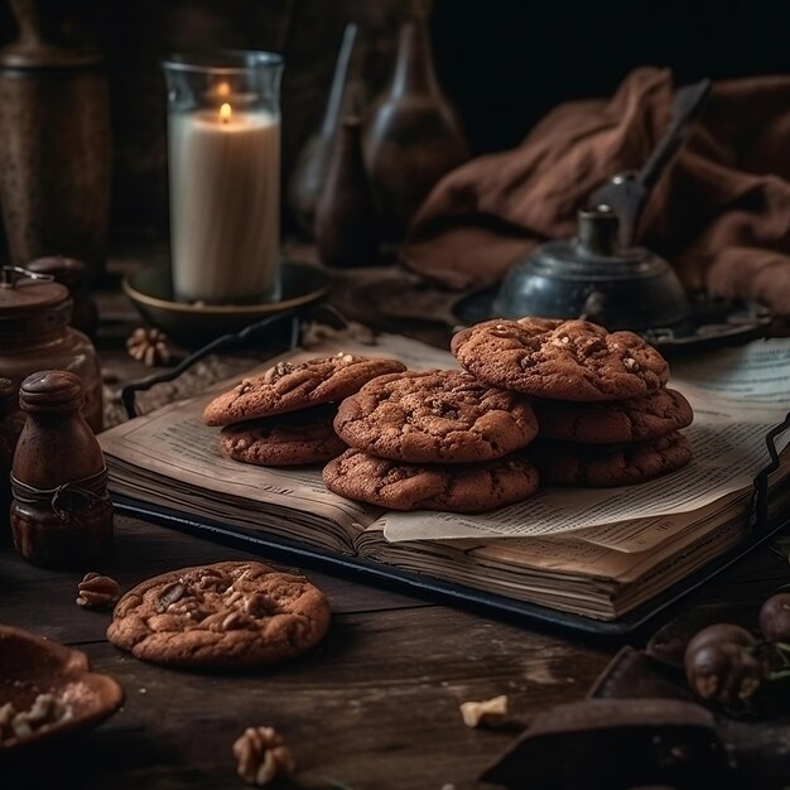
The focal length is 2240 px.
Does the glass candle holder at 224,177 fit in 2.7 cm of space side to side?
No.
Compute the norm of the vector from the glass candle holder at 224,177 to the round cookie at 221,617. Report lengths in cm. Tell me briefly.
They're about 46.6 cm apart.
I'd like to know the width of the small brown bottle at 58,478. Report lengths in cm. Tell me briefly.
Somewhere near 4.1 cm.
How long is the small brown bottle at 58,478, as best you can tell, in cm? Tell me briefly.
8.6 cm or so.
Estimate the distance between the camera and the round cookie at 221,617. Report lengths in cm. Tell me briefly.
Maybe 90.7 cm.
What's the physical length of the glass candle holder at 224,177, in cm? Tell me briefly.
Looks like 14.8 cm.
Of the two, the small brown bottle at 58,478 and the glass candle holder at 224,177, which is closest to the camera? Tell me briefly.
The small brown bottle.
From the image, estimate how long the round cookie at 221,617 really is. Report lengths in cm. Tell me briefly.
Estimated 8.9 cm.
